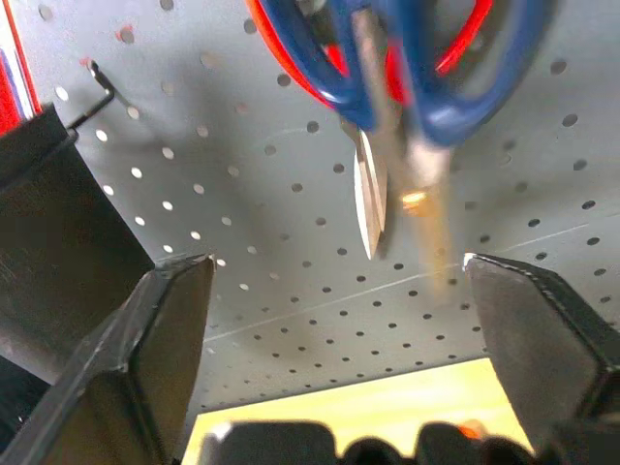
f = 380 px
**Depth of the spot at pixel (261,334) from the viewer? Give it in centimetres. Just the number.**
28.9

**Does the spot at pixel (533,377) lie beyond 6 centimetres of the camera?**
Yes.

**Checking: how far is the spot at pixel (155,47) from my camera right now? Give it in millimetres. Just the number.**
158

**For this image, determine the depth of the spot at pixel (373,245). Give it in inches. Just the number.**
8.1

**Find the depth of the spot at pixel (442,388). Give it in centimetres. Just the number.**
26.3

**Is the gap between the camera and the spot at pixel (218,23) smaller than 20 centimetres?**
Yes.

